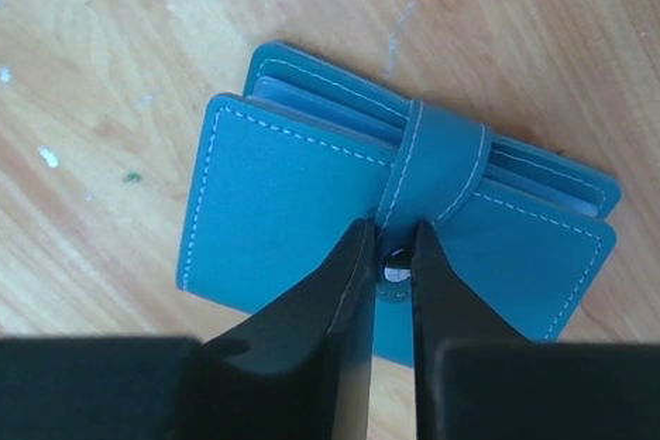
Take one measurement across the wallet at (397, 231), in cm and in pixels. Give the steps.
Physical span ≈ 10.5 cm
Edges: (198, 151), (575, 304)
Span in the image = √((575 − 198)² + (304 − 151)²) = 407 px
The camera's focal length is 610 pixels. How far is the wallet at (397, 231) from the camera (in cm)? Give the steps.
Distance from the camera = focal length × physical span / span in the image = 610 × 10.5 / 407 = 15.7 cm
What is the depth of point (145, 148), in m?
0.175
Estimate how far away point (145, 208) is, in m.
0.184
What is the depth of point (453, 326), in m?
0.083
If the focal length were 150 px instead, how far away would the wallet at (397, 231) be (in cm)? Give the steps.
Distance from the camera = focal length × physical span / span in the image = 150 × 10.5 / 407 = 3.9 cm
